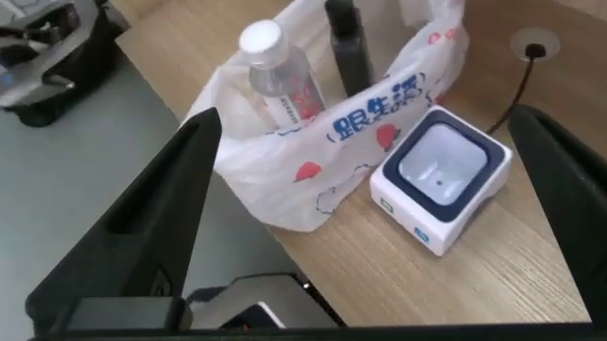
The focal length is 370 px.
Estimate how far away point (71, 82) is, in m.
1.568
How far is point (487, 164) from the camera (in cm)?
33.6
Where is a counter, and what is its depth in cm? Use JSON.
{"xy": [595, 82], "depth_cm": 42.4}
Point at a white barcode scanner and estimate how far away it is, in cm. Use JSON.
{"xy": [442, 175], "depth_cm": 34.5}
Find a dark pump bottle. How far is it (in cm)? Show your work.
Position in the image: (349, 43)
Edge pixels: (331, 44), (364, 35)
Span in pixels = √((364 − 331)² + (44 − 35)²) = 34 px
Physical span ≈ 3.8 cm
Depth = focal length × physical span ÷ span in pixels = 370 × 3.8 ÷ 34 = 41.4 cm
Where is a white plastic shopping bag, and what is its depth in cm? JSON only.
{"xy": [312, 179], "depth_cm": 36.6}
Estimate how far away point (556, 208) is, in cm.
9.8
